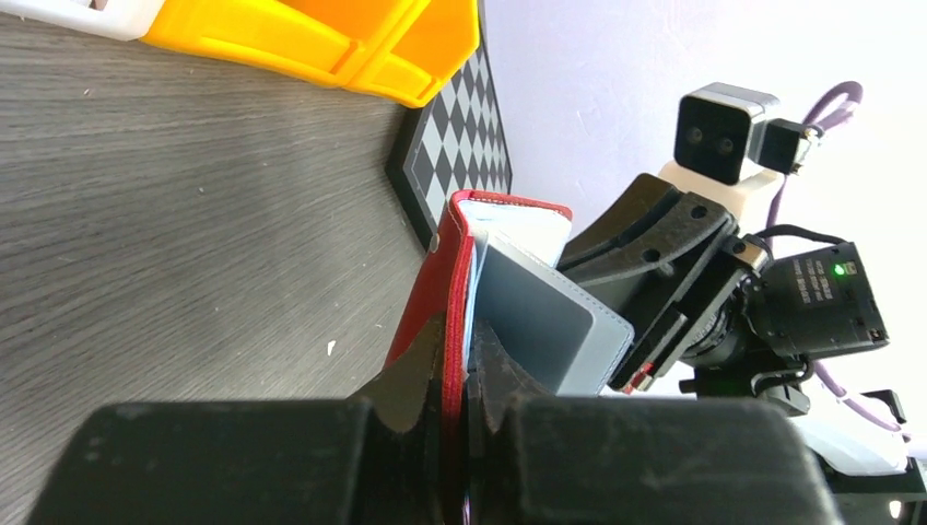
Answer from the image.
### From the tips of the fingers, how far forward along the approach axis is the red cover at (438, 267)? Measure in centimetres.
1.1 cm.

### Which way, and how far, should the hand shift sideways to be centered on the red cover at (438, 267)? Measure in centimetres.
Left 0.4 cm.

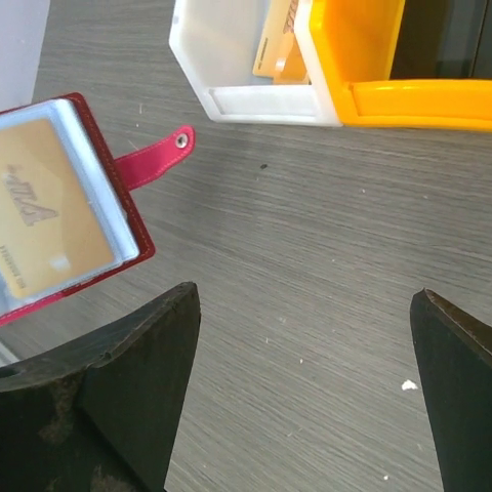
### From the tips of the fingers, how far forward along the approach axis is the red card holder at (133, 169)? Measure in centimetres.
12.7 cm.

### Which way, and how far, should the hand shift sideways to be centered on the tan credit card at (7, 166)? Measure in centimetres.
Left 15.8 cm.

